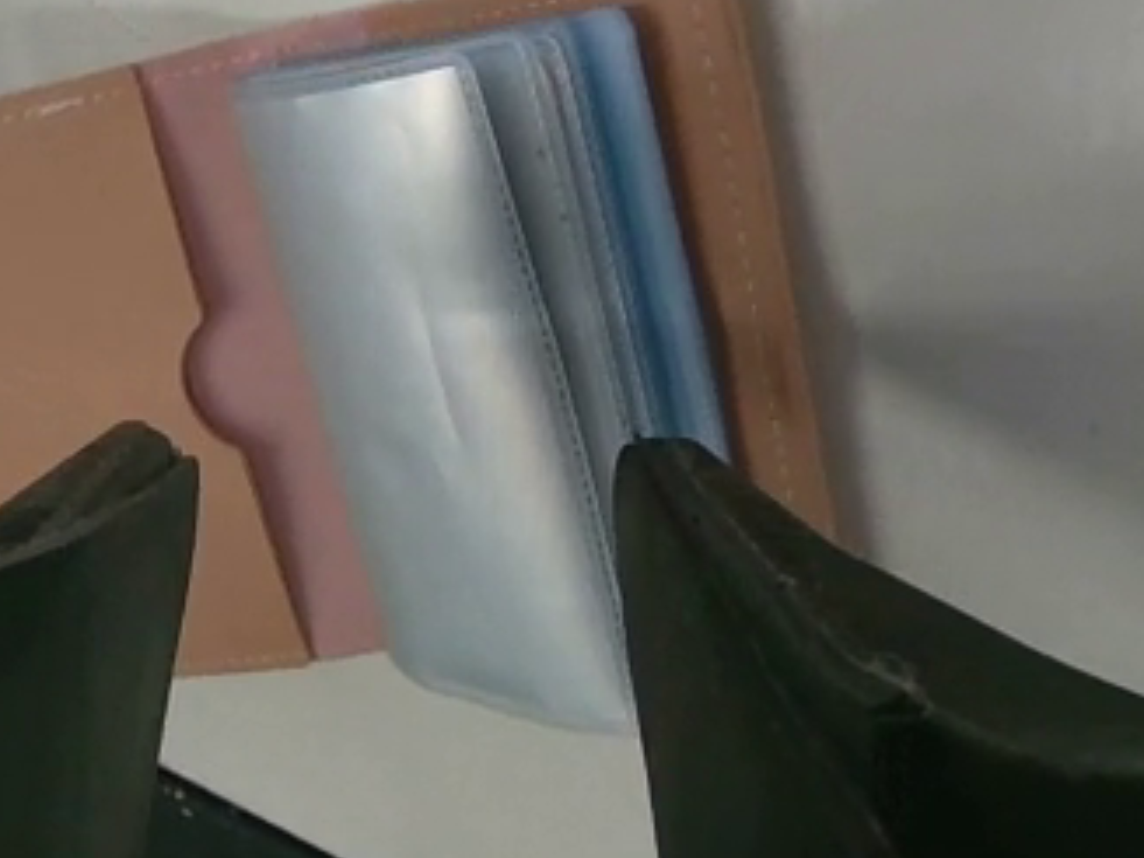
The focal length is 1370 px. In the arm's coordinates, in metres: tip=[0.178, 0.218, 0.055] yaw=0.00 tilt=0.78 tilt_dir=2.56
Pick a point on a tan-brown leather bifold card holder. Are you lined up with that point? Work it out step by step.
Tan-brown leather bifold card holder: pixel (61, 253)
Spot straight below the gripper: (546, 363)
Offset right in the image ≈ -0.083 m
Offset up in the image ≈ -0.007 m (measured parallel to the ground, though from here the point appears above the landing spot)
Image right, in the arm's axes = (cos(yaw), sin(yaw)) = (cos(0.00), sin(0.00)) = (1.000, 0.000)
Image up, in the arm's axes = (-sin(yaw), cos(yaw)) = (0.000, 1.000)
Move = offset right · image right + offset up · image up = -0.083 · (1.000, 0.000) + (-0.007) · (0.000, 1.000) = (-0.083, -0.007) m
Target = tip + move = (0.178, 0.218) + (-0.083, -0.007) = (0.095, 0.211) m
Length of the move = √((-0.083)² + (-0.007)²) = 0.083 m
Lined up (within 0.02 m)? 0.083 ≥ 0.02, so no
